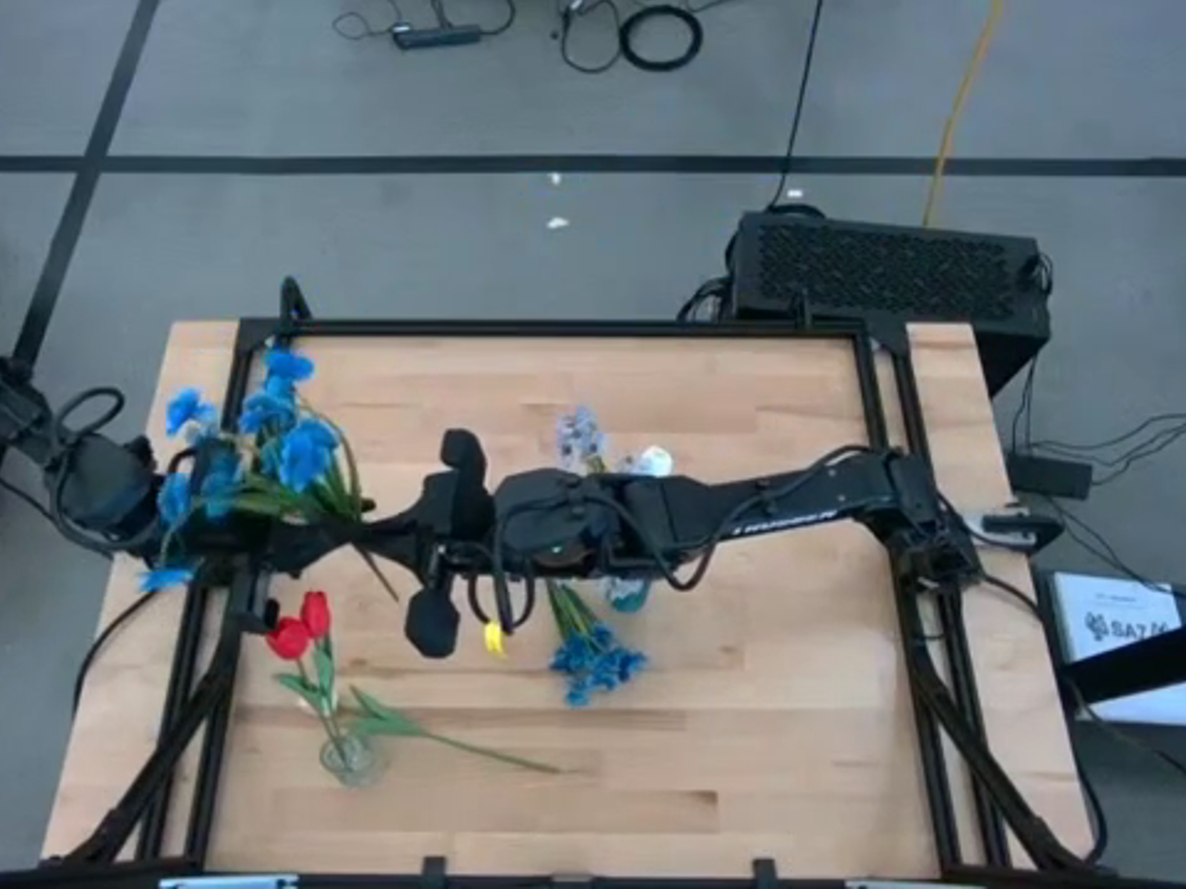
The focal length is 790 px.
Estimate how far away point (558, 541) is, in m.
0.537
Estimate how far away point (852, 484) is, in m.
0.635
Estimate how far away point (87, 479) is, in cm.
56.5
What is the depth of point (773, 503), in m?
0.626
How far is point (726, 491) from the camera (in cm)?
63.0
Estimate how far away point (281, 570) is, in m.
0.629
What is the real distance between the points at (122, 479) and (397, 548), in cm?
20.7
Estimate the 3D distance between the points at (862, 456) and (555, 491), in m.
0.270
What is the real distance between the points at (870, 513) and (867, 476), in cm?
3.1
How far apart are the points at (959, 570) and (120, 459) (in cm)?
85.0
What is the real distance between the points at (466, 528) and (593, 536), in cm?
9.3
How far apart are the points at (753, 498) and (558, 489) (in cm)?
17.4
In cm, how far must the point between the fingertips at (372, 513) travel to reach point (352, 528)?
2.1
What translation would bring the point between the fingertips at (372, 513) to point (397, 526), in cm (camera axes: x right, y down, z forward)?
1.7, 1.2, 1.6
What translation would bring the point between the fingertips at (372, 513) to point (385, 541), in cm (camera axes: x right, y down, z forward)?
0.8, 2.3, 1.0
